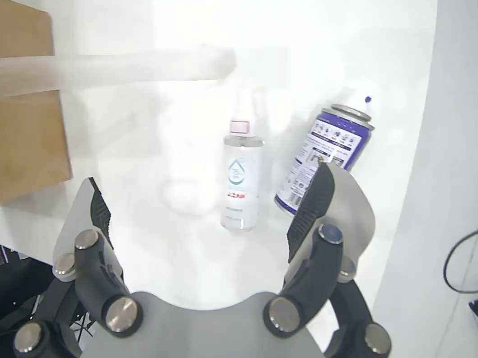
Q: From the camera, how far is the can? Answer in a sentence.
A: From where the picture was taken, the can is about 16.2cm away.
Q: Measure the width of the white bottle from the image. Answer in a sentence.
A: The width of the white bottle is 3.6cm.
Q: How far does the white bottle extend at its longest? Answer in a sentence.
A: In real life, the white bottle is about 14.1cm long.
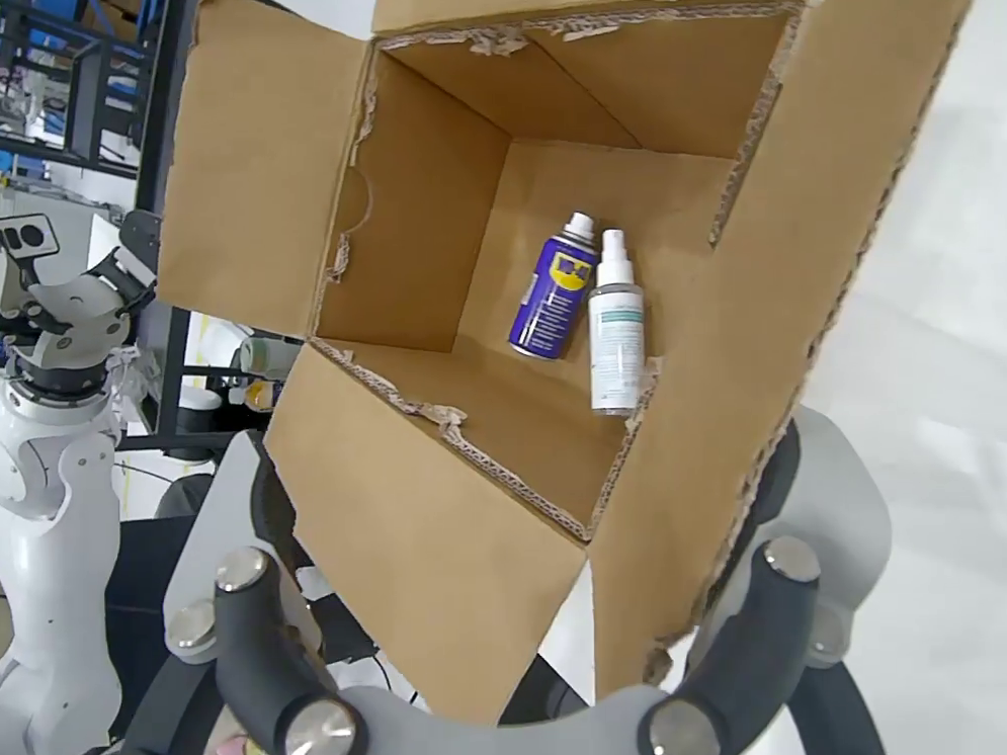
Q: From the camera, how far is the white bottle at (x=614, y=303)? Answer in a sentence.
A: From where the picture was taken, the white bottle at (x=614, y=303) is about 35.5cm away.
